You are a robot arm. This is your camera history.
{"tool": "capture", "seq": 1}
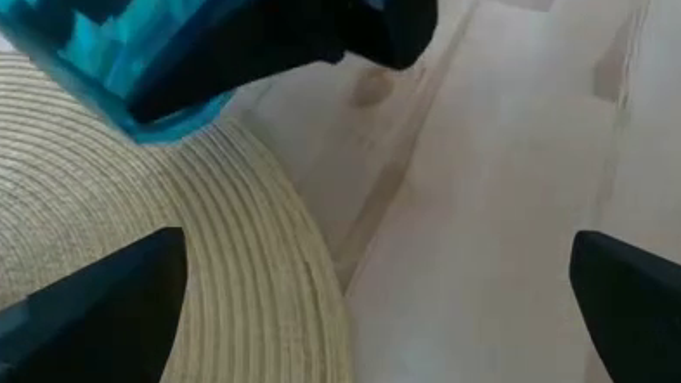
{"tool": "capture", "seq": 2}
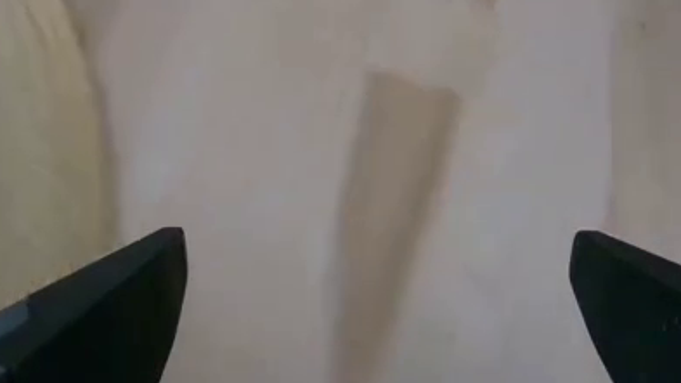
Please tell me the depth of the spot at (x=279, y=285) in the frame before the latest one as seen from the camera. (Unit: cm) 21.3 centimetres
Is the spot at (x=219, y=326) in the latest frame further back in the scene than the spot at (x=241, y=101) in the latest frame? no
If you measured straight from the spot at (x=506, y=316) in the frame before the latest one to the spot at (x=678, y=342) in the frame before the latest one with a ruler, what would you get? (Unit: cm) 12.8 centimetres
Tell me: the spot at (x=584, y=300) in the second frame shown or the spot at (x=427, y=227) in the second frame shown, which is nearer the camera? the spot at (x=584, y=300) in the second frame shown
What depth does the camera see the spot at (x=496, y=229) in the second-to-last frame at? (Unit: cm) 22.9 centimetres
